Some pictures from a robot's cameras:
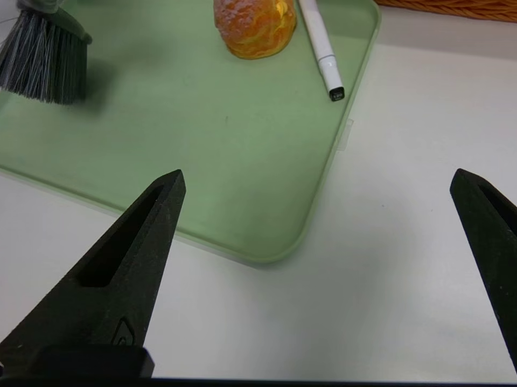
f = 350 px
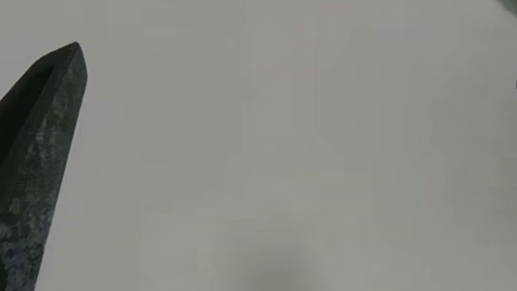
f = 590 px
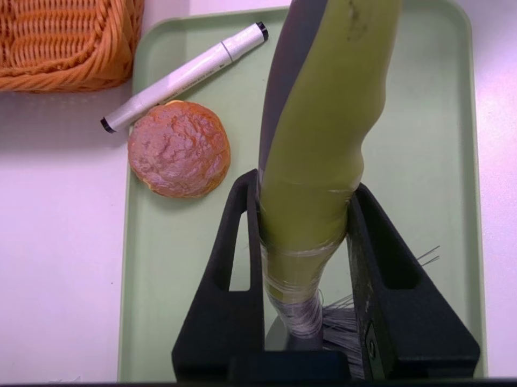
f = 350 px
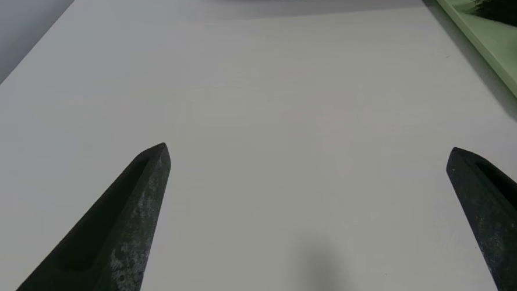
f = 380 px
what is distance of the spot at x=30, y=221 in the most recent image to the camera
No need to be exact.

roughly 23 cm

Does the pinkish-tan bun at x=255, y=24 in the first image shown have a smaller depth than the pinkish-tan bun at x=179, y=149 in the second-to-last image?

no

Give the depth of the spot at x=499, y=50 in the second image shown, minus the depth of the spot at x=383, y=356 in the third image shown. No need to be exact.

20 cm

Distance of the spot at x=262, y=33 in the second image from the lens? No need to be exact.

roughly 31 cm

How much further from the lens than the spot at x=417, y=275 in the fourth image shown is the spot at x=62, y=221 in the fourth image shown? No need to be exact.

roughly 5 cm

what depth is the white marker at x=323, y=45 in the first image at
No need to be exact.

roughly 30 cm

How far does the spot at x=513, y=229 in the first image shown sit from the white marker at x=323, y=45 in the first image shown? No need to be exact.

roughly 26 cm

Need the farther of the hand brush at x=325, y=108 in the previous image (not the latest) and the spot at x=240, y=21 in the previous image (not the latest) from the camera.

the spot at x=240, y=21 in the previous image (not the latest)

